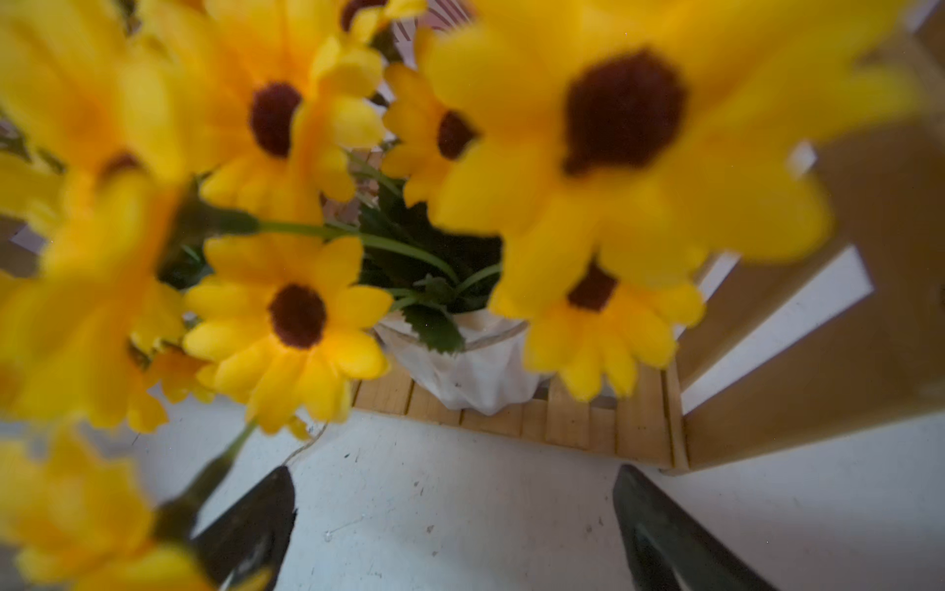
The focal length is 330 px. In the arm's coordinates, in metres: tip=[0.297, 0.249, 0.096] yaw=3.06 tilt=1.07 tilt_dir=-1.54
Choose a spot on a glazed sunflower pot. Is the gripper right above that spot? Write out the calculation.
Glazed sunflower pot: at (480, 380)
Where the gripper would land: (493, 504)
Error right in the picture ≈ 0.005 m (as if seen from straight overhead; perspective puts the point's pixel left of the landing spot)
Error up in the picture ≈ 0.034 m
Picture right, in the arm's axes = (cos(yaw), sin(yaw)) = (cos(3.06), sin(3.06)) = (-0.997, 0.082)
Picture up, in the arm's axes = (-sin(yaw), cos(yaw)) = (-0.082, -0.997)
Move = error right · picture right + error up · picture up = 0.005 · (-0.997, 0.082) + 0.034 · (-0.082, -0.997) = (-0.008, -0.033) m
Target = tip + move = (0.297, 0.249) + (-0.008, -0.033) = (0.289, 0.216) m
Distance to move = √((-0.008)² + (-0.033)²) = 0.034 m
Lined up (within 0.02 m)? 0.034 ≥ 0.02, so no
